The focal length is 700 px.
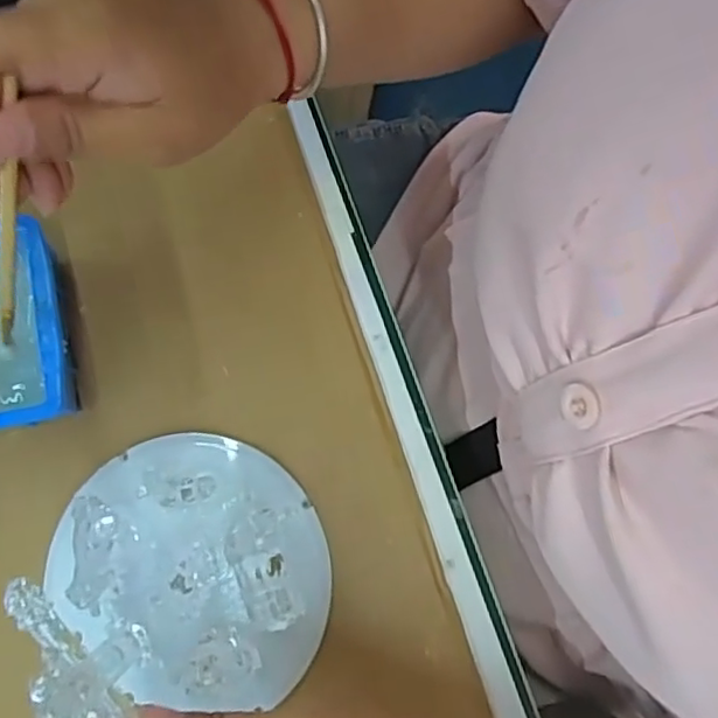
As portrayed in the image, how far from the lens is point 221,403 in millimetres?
353

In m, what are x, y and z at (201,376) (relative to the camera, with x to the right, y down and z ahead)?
(-0.081, 0.009, 0.353)

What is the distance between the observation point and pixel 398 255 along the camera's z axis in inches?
18.03

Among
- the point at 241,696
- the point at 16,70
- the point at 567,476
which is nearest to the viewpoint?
the point at 16,70

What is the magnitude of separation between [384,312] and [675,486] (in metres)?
0.19

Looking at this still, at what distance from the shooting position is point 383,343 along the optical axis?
0.37 m

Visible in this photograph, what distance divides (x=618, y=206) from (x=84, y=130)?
0.551 feet

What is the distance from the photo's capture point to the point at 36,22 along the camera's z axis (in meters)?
0.18

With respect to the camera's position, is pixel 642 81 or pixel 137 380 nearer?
pixel 642 81

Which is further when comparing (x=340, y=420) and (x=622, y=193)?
(x=340, y=420)

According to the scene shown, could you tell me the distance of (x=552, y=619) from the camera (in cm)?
38.6

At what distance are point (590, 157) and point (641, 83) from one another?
1.03 inches

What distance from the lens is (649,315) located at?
22.2 centimetres

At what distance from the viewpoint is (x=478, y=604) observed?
1.141 ft

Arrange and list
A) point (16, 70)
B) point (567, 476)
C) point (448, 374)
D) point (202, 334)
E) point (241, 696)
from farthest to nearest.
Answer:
point (448, 374), point (202, 334), point (241, 696), point (567, 476), point (16, 70)

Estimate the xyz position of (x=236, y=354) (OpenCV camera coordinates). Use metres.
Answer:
(-0.063, -0.003, 0.354)

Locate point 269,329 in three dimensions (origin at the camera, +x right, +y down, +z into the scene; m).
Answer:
(-0.047, -0.015, 0.355)

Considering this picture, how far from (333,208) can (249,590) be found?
196mm

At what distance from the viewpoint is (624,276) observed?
0.22 meters

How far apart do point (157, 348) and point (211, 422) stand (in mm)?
47

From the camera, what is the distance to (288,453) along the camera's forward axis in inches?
13.82

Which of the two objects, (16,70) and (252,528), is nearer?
(16,70)

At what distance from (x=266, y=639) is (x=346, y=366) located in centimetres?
13.1
